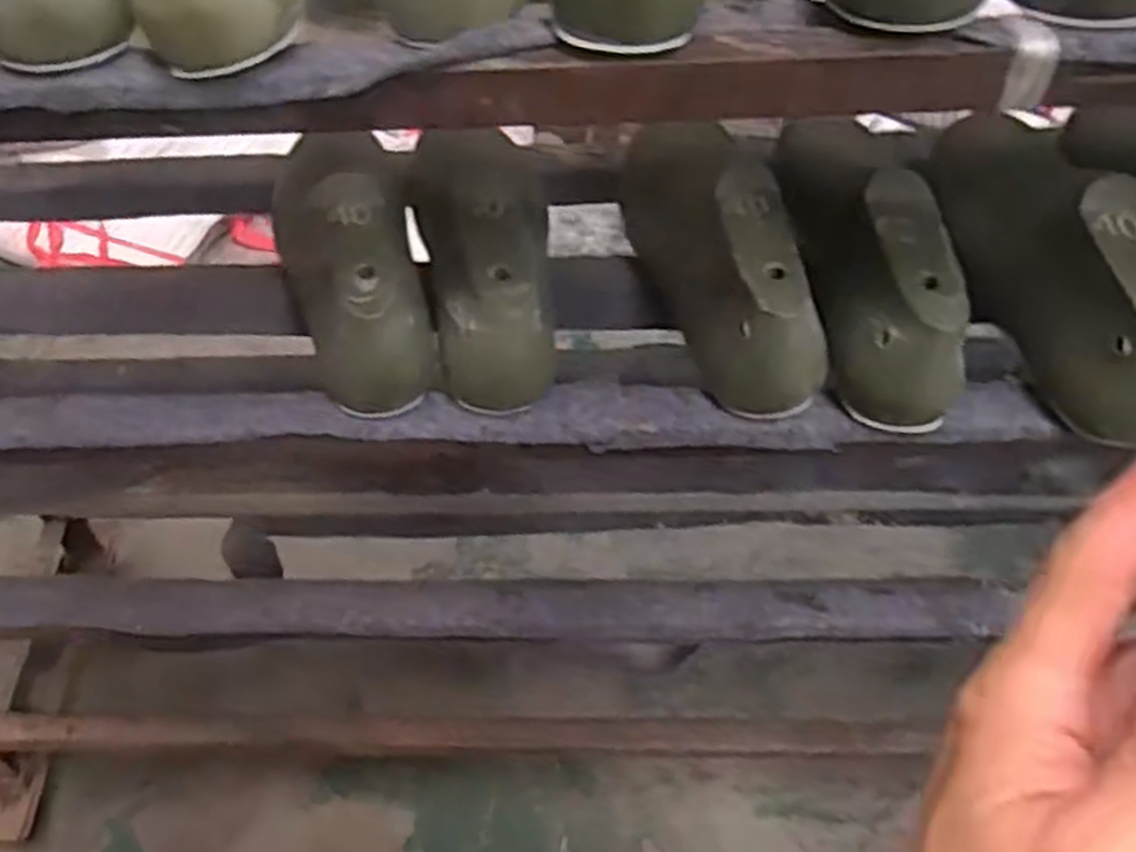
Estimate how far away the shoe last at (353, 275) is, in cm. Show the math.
Edges: (321, 135), (382, 417)
Physical size ≈ 17.2 cm
Size in pixels = √((382 - 321)² + (417 - 135)²) = 289 px
Focal length ≈ 960 px
Distance from the camera = focal length × physical size / size in pixels = 960 × 17.2 / 289 = 57.1 cm
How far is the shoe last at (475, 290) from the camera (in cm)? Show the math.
Edges: (468, 131), (516, 411)
Physical size ≈ 17.1 cm
Size in pixels = √((516 - 468)² + (411 - 131)²) = 284 px
Distance from the camera = focal length × physical size / size in pixels = 960 × 17.1 / 284 = 57.8 cm
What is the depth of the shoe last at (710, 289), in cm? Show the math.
Edges: (671, 124), (776, 419)
Physical size ≈ 18.3 cm
Size in pixels = √((776 - 671)² + (419 - 124)²) = 313 px
Distance from the camera = focal length × physical size / size in pixels = 960 × 18.3 / 313 = 56.1 cm
